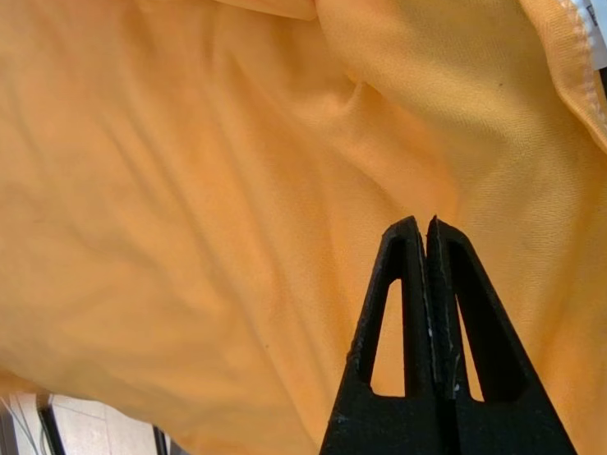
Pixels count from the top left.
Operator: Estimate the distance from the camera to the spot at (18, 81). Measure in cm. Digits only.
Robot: 26.9
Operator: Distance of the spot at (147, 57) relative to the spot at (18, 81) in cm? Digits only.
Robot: 8.3
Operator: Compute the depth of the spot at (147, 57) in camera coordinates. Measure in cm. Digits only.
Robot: 22.4
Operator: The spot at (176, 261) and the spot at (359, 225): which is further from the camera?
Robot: spot at (176, 261)
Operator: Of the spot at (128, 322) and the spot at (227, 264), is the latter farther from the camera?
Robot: No
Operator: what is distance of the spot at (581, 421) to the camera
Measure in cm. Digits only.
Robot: 15.8
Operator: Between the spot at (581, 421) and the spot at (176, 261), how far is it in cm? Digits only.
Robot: 17.3
